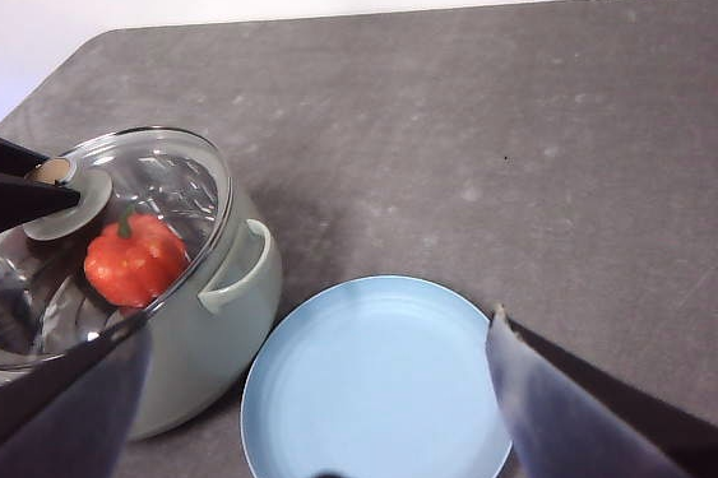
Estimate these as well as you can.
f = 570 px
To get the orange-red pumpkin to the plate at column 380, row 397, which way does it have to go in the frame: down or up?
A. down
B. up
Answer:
A
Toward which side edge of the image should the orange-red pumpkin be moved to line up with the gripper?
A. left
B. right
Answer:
B
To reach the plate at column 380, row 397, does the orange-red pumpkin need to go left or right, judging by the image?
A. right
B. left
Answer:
A
